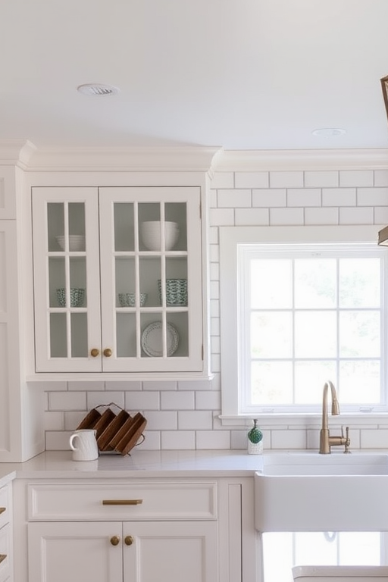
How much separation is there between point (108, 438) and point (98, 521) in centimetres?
53

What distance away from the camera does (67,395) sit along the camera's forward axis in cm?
460

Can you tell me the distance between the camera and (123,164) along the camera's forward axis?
171 inches

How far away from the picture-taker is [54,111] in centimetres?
369

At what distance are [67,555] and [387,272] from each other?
7.33 feet

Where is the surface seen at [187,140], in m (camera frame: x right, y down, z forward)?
(-0.03, -0.72, 4.18)

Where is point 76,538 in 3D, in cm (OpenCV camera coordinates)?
(-56, 118, 397)

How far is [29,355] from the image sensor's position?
4.29m

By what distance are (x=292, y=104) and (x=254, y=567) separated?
212 centimetres

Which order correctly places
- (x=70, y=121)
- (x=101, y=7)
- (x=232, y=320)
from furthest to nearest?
(x=232, y=320)
(x=70, y=121)
(x=101, y=7)

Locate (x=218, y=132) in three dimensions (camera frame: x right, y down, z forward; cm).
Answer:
(12, -73, 407)

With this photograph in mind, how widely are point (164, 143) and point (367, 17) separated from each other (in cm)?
172

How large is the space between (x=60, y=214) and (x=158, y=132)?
70cm

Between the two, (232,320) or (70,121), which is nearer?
(70,121)

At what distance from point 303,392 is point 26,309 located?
1549 mm

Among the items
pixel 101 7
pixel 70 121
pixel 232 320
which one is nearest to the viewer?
pixel 101 7

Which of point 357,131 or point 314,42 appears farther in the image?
point 357,131

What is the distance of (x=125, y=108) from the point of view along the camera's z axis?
12.0 feet

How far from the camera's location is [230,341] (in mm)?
4545

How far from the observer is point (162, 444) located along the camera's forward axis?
4.57 meters

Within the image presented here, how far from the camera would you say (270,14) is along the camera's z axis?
2.64 metres

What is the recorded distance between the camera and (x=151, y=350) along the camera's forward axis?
4316mm

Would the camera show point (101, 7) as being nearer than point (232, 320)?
Yes
